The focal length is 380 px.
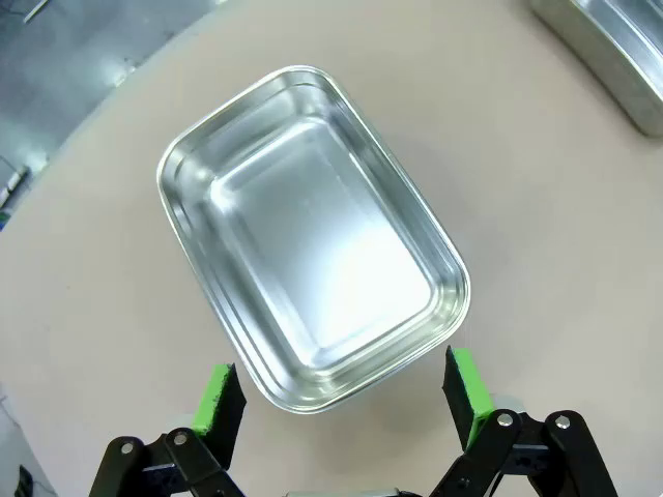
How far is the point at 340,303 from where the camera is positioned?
9.77 inches

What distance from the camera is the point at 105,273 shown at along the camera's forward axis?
0.276 meters

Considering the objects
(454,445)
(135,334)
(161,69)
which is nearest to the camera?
(454,445)

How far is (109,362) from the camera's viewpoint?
0.871 ft

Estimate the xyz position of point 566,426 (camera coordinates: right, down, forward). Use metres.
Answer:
(0.068, 0.050, 0.087)

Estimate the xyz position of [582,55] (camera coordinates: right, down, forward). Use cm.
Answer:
(20.6, -16.4, 22.9)

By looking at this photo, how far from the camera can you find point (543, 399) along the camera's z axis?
22.1 cm

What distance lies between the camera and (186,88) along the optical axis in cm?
28.8

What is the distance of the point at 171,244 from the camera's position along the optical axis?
0.886ft

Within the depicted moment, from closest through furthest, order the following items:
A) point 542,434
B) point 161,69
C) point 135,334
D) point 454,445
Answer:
point 542,434
point 454,445
point 135,334
point 161,69

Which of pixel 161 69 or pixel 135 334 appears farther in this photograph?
pixel 161 69

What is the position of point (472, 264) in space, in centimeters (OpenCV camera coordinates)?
(9.4, 0.7, 24.0)

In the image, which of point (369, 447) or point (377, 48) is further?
point (377, 48)

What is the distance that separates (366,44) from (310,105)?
0.255 ft

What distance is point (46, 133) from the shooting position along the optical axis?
146.7 centimetres

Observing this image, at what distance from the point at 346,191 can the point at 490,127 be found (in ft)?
0.386

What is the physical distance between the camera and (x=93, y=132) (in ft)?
0.977

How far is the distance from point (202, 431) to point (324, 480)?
17.2 centimetres

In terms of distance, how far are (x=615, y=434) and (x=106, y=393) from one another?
16.35 inches

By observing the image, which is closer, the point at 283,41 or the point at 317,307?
the point at 317,307

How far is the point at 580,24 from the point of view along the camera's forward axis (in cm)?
20.6

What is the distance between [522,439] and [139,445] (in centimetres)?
11.2

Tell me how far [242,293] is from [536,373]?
0.209 meters
